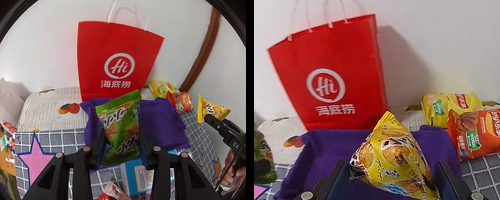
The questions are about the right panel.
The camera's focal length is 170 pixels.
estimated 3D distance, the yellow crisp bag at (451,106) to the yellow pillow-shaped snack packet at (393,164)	34 cm.
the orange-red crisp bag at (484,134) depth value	30 cm.
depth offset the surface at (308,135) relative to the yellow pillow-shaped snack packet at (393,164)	30 cm.
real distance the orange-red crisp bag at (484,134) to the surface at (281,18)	58 cm.
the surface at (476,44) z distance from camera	39 cm.
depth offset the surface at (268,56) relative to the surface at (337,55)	13 cm.
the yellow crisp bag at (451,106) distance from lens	38 cm.
